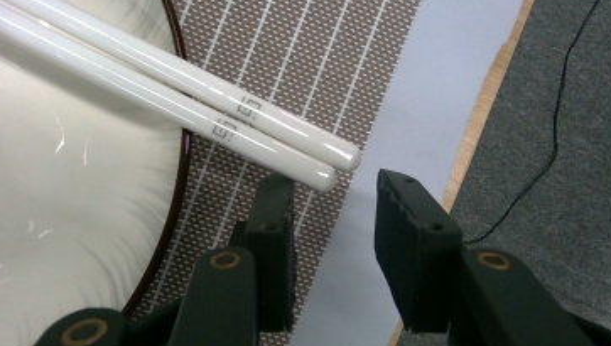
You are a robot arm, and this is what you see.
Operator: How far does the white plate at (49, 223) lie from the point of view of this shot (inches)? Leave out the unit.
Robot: 4.6
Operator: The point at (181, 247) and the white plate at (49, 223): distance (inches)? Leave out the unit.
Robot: 1.6
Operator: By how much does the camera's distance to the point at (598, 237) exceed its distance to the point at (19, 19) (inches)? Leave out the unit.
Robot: 30.3
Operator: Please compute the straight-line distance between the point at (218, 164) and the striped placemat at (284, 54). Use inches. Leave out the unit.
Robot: 1.8
